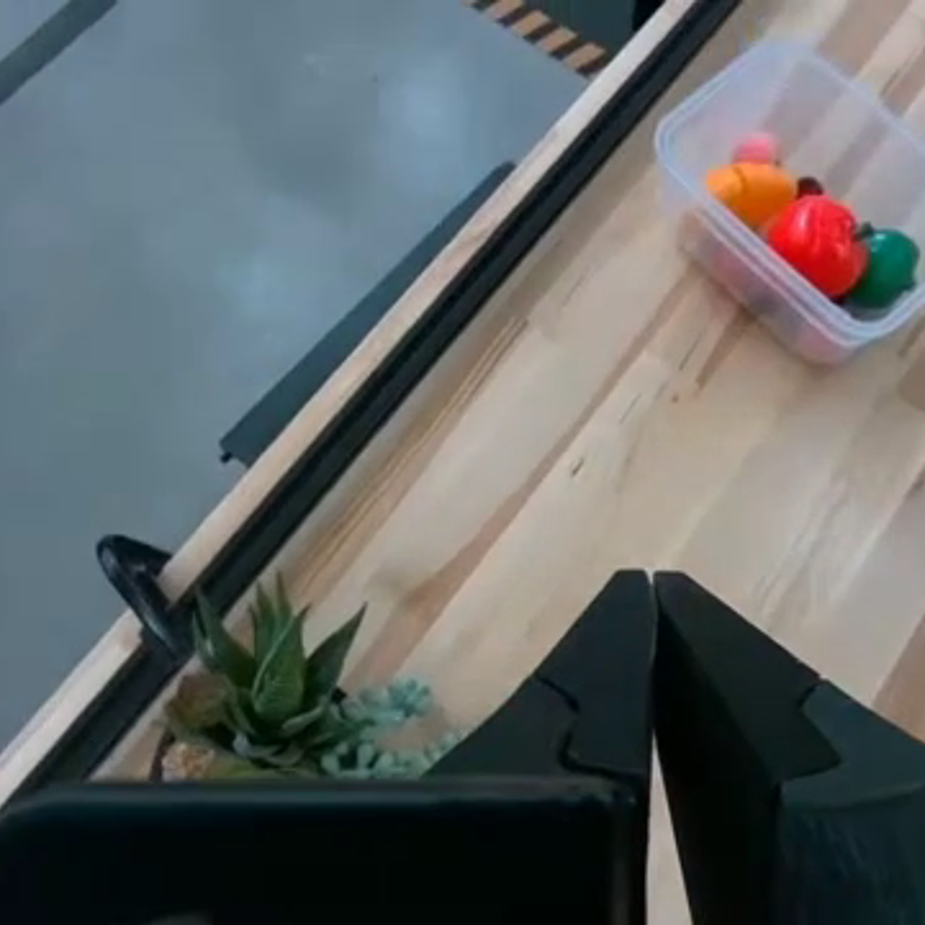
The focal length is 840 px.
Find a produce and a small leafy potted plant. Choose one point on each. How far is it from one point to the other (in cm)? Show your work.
Produce: at (815, 242), depth ~ 47.9 cm
Small leafy potted plant: at (265, 720), depth ~ 35.8 cm
Difference in the image plane ~ 36.1 cm
Depth difference = 47.9 - 35.8 = 12.1 cm
Straight-line distance = sqrt(difference in the image plane**2 + depth difference**2) = sqrt(36.1**2 + 12.1**2) = 38.1 cm
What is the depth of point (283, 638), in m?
0.352
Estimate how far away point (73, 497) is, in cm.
138.4
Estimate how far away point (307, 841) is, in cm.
3.5
